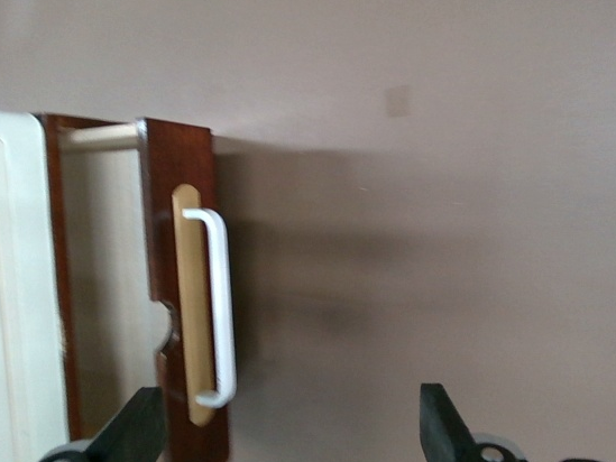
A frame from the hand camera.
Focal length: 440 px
depth of point 250,394
I need it in cm. Answer in JSON.
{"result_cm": 54.8}
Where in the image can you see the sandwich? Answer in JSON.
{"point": null}
